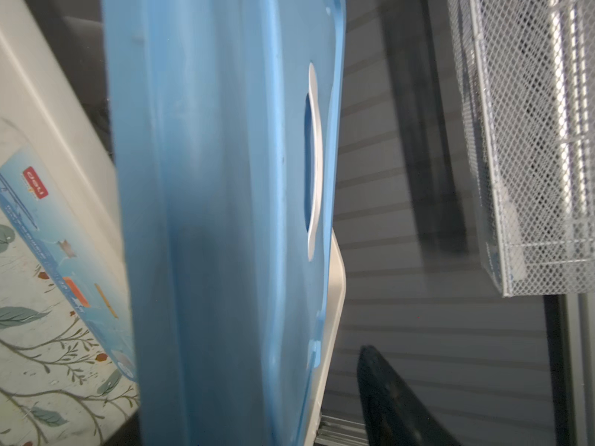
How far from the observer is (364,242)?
48.1 cm

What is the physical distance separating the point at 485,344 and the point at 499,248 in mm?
254

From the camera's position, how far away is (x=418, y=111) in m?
0.392

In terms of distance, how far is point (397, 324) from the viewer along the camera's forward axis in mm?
501

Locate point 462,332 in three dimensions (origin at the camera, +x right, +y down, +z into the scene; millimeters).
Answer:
(288, 179, 459)

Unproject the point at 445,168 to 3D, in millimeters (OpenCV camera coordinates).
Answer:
(229, -80, 400)

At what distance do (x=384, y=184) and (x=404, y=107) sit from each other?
116mm

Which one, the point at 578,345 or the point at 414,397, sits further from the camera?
the point at 578,345

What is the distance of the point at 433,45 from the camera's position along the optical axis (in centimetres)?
36.4

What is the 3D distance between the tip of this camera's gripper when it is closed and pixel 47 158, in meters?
0.133

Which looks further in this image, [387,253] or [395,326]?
[395,326]

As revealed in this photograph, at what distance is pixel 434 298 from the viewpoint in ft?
1.511

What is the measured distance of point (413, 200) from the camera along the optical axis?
0.430m

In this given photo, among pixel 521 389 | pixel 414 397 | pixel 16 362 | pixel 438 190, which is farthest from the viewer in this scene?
pixel 521 389

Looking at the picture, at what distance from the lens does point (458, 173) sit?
0.395 metres

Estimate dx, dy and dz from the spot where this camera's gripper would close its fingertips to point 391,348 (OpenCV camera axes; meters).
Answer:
(0.193, 0.188, 0.426)

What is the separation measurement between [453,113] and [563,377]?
1.384 feet

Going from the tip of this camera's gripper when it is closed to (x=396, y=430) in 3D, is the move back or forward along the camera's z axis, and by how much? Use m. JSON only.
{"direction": "back", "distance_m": 0.026}

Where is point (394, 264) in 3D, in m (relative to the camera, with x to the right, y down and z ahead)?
(0.175, 0.070, 0.472)

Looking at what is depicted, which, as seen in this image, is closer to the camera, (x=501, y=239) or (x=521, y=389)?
(x=501, y=239)

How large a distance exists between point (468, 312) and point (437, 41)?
1.323 ft

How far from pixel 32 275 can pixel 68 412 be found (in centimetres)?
10.9

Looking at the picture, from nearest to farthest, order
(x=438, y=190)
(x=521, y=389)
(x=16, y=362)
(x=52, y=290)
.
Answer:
(x=16, y=362), (x=52, y=290), (x=438, y=190), (x=521, y=389)

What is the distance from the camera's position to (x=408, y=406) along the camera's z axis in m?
0.067

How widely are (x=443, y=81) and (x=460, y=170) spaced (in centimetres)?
12.5

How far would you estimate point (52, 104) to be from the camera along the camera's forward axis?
9.0cm

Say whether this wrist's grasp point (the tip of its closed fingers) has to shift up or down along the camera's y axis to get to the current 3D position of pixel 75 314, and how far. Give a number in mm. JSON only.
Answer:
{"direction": "down", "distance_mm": 27}
